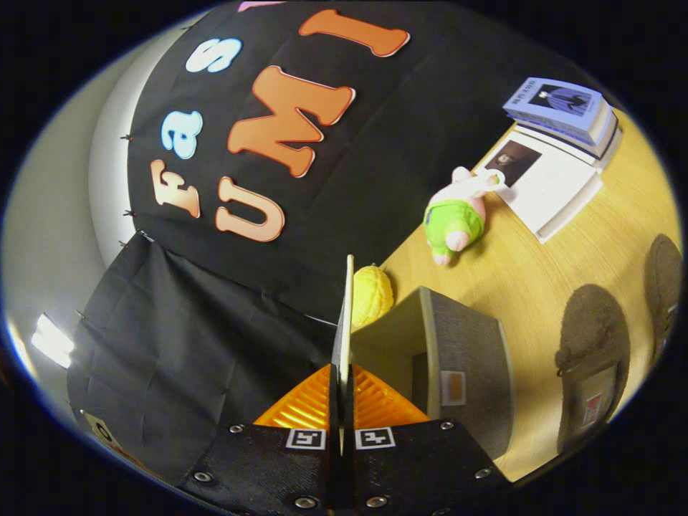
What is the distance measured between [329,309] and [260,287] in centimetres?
39.4

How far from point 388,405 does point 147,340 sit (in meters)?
1.288

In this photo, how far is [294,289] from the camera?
1.148m

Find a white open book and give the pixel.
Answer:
(554, 187)

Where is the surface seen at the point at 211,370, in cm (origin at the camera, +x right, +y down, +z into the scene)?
(-60.5, 57.6, 82.7)

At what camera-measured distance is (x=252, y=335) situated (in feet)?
3.310

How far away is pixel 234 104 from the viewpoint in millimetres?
530

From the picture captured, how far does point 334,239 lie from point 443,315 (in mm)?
702

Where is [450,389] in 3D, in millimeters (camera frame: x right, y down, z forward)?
(86, 120, 146)

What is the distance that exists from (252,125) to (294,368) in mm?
1156

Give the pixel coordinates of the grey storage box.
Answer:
(468, 358)

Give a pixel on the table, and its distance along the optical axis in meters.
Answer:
(522, 280), 0.276 meters

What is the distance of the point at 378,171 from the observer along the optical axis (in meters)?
0.661

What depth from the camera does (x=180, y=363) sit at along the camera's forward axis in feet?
2.606

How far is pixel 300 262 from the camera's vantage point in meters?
0.998

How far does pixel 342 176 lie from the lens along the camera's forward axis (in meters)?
0.691

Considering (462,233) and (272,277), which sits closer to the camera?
(462,233)

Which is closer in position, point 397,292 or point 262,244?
point 397,292

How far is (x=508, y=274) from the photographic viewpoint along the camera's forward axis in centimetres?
31.0

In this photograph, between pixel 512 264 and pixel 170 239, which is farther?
pixel 170 239
